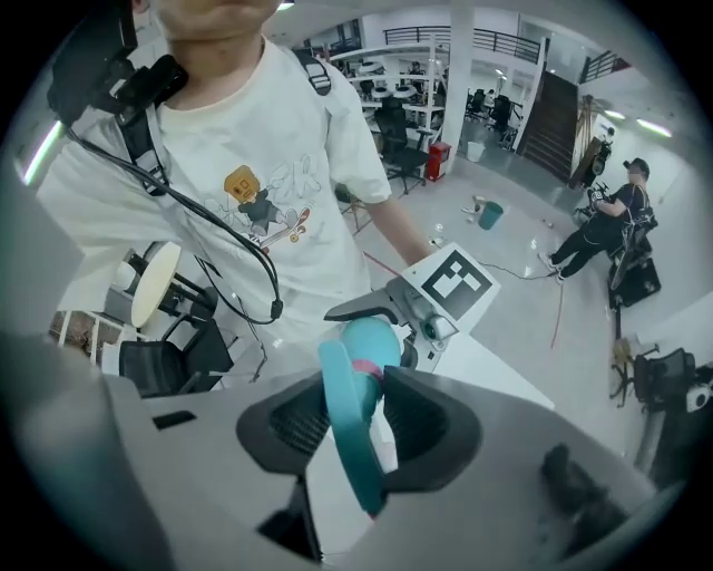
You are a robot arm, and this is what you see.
Distance of the surface at (220, 184) from the lens in cm? Leave out the unit. Answer: 15.8
Hey, which is nearer the camera, the surface at (486, 195) or the surface at (510, 334)? Answer: surface at (510, 334)
Camera-to-surface at (370, 403) range in cm? Leave out the unit. Answer: 9.3
Between the surface at (269, 143) and the surface at (301, 427), which is nearer the lens? Answer: surface at (301, 427)
Find out if the surface at (337, 348) is farther than 20 cm from the camera
(Y/N) Answer: N
